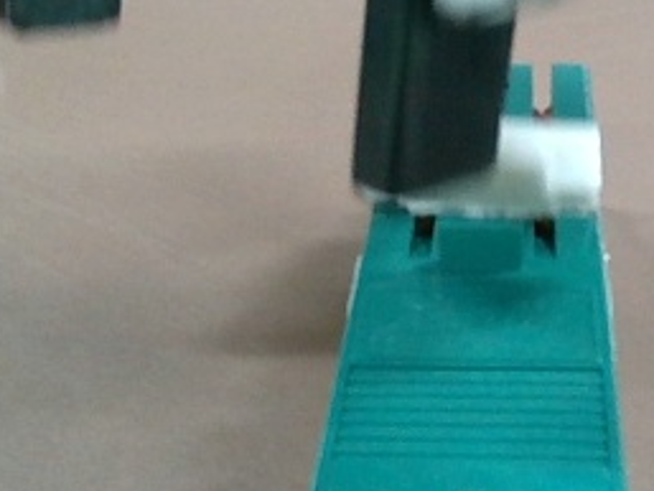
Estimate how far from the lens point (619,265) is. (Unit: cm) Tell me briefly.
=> Estimated at 21.6 centimetres.
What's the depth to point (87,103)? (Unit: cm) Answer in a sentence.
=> Its depth is about 30.6 centimetres.
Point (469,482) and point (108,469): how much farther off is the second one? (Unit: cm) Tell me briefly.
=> By about 5.1 centimetres.
